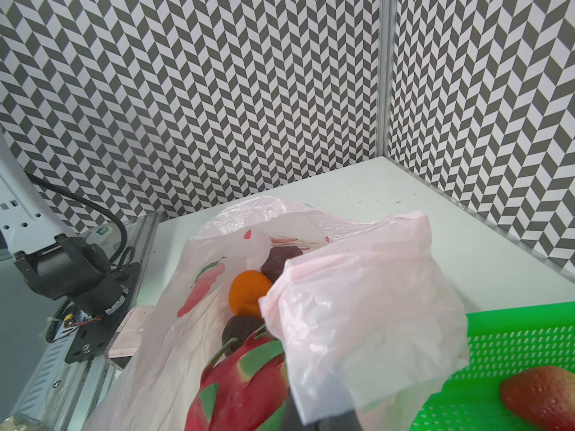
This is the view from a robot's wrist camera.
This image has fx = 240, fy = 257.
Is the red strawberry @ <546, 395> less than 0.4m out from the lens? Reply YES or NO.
YES
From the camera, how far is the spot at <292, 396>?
The spot at <292, 396> sits about 0.071m away.
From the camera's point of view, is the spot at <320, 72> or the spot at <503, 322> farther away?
The spot at <320, 72>, by depth.
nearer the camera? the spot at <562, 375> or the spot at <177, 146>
The spot at <562, 375> is closer to the camera.
